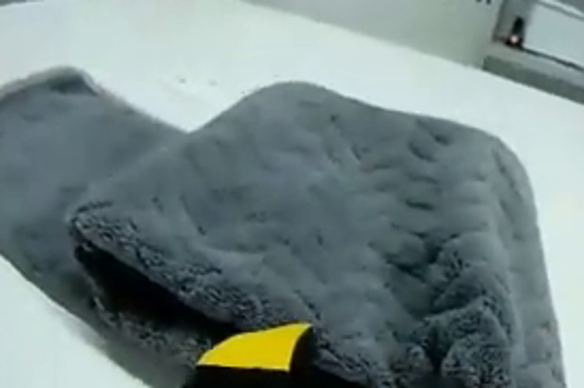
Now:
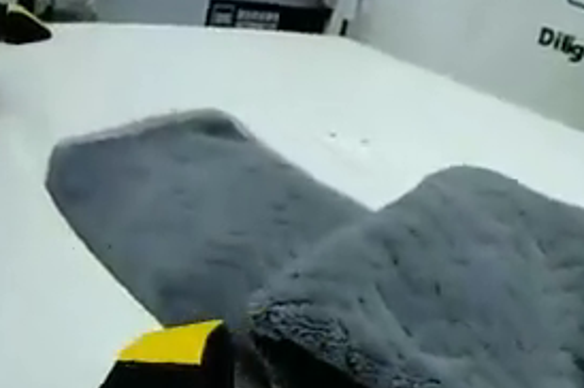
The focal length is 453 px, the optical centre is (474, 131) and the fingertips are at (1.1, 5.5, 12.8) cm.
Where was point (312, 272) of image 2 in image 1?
[119, 184]
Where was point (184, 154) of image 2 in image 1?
[36, 113]
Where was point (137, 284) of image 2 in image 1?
out of view
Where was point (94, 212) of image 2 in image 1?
out of view
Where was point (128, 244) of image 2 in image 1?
out of view
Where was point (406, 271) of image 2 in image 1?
[209, 179]
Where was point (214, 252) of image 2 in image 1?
[61, 196]
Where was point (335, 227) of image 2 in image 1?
[153, 149]
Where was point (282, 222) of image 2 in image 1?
[118, 160]
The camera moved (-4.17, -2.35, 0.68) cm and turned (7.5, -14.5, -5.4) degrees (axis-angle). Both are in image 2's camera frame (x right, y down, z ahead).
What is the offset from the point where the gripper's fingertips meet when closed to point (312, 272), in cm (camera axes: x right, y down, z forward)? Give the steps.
Match in image 1: (119, 184)
Lens distortion: too large to triangulate
Depth by eye ≈ 15.1 cm
Right of the camera ≈ -5.9 cm
Down from the camera ≈ 5.1 cm
From the fingertips = (right, down, depth) - fingertips = (-5.9, 5.1, 15.1) - (1.1, 5.5, 12.8) = (-7.0, -0.4, 2.3) cm
Between the fingers? no
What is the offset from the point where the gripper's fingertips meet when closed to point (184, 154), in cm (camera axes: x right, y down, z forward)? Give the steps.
Match in image 1: (36, 113)
Lens distortion: too large to triangulate
Depth by eye ≈ 26.1 cm
Right of the camera ≈ -19.7 cm
Down from the camera ≈ 1.6 cm
From the fingertips = (right, down, depth) - fingertips = (-19.7, 1.6, 26.1) - (1.1, 5.5, 12.8) = (-20.8, -3.9, 13.3) cm
Between the fingers? no
